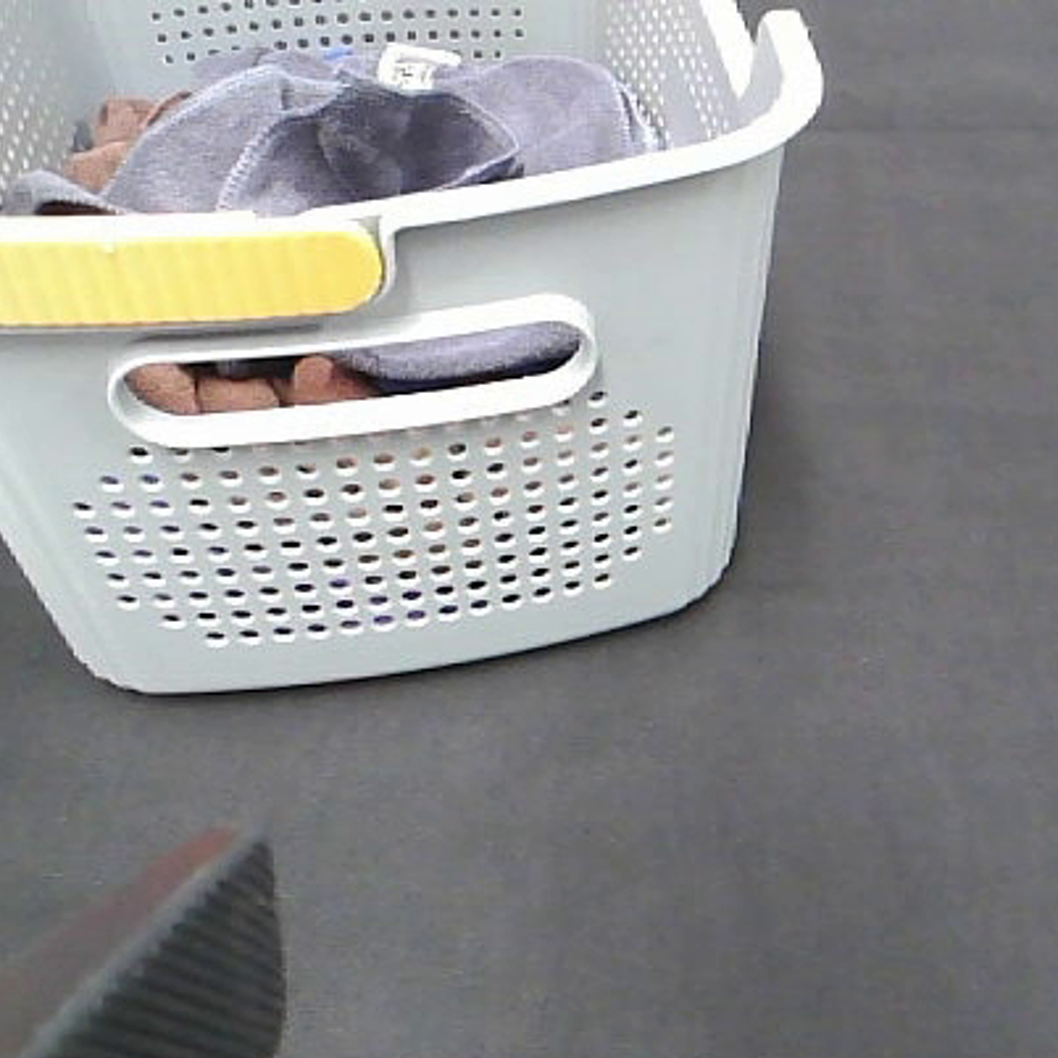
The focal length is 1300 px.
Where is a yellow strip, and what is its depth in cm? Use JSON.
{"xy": [119, 264], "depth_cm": 28.9}
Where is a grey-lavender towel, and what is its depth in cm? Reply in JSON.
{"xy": [356, 135], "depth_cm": 48.2}
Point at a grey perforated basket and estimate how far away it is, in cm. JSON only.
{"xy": [409, 527], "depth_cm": 38.3}
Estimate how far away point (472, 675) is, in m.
0.448
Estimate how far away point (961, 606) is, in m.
0.475
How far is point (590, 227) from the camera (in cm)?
31.7
